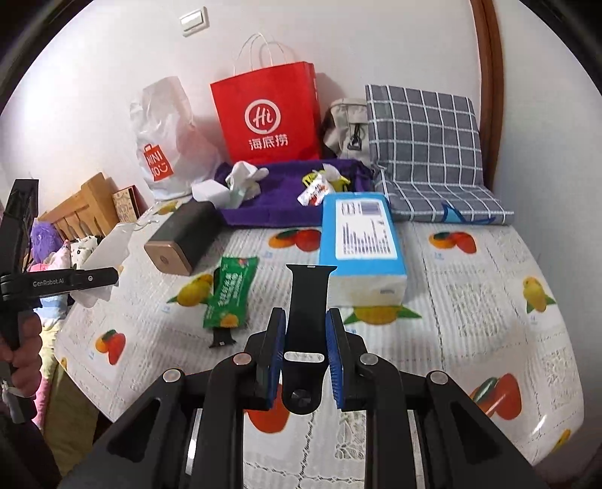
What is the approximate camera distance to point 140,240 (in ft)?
1.43

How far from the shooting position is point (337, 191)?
1.301 feet

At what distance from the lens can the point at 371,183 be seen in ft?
1.37

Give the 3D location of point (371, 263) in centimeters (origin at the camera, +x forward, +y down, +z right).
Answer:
(22.2, 0.7, 6.4)

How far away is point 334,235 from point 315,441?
0.21 m

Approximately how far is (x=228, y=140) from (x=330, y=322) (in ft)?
1.80

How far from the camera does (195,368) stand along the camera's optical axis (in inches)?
8.43

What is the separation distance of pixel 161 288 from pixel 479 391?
1.433ft

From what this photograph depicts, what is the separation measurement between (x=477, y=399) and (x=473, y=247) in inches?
9.02

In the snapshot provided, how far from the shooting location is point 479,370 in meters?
0.16

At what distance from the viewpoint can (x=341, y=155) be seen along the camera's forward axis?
49.8 centimetres

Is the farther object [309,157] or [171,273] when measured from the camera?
[309,157]

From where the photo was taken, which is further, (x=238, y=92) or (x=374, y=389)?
(x=238, y=92)

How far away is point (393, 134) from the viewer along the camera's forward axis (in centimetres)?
38.3

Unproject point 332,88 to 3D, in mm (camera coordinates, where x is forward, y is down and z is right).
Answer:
(484, -433, 70)

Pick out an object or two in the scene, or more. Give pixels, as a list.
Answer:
- plain white wall (376, 45)

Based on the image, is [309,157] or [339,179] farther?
[309,157]

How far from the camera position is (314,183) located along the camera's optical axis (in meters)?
0.42
